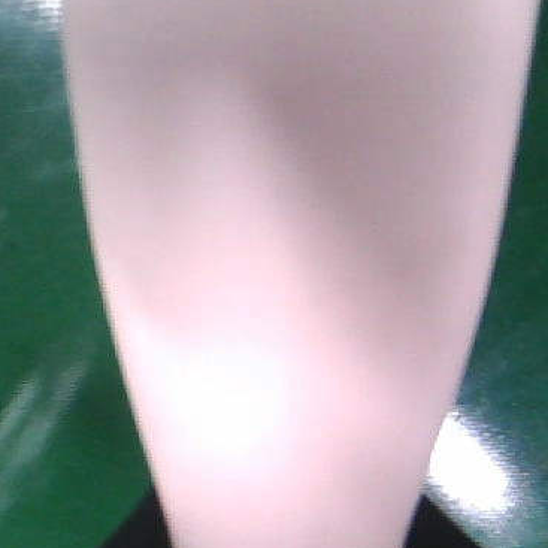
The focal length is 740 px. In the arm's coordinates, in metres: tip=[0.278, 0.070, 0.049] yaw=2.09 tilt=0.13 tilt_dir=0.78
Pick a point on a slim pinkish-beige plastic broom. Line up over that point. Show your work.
Slim pinkish-beige plastic broom: pixel (288, 271)
Going straight down, the gripper lands at: (269, 358)
Gap right in the image ~ -0.001 m
Gap up in the image ~ 0.052 m
Image right, in the arm's axes = (cos(yaw), sin(yaw)) = (cos(2.09), sin(2.09)) = (-0.496, 0.868)
Image up, in the arm's axes = (-sin(yaw), cos(yaw)) = (-0.868, -0.496)
Move = gap right * image right + gap up * image up = -0.001 * (-0.496, 0.868) + 0.052 * (-0.868, -0.496) = (-0.045, -0.027) m
New position = tip + move = (0.278, 0.070) + (-0.045, -0.027) = (0.233, 0.043) m
Distance to move = sqrt((-0.045)**2 + (-0.027)**2) = 0.052 m
Lined up before the move (within 0.02 m)? 0.052 >= 0.02, so no
